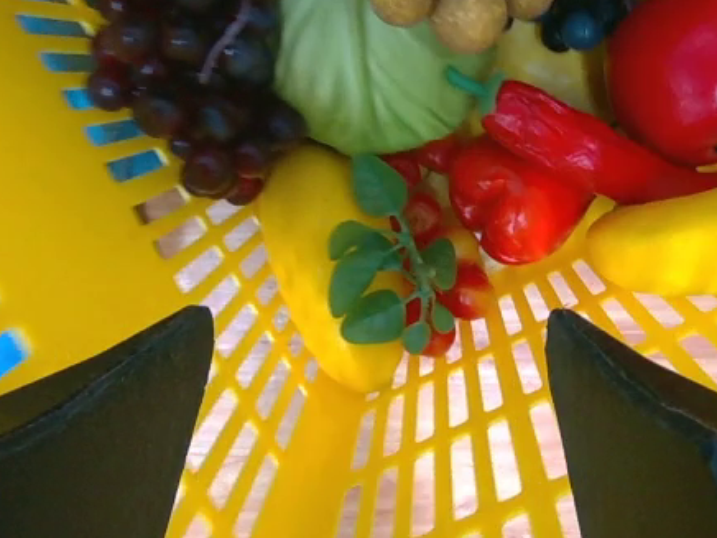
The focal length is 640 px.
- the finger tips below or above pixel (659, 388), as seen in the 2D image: above
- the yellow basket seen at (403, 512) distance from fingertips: 0.10 meters
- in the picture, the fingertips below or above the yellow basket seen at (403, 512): above
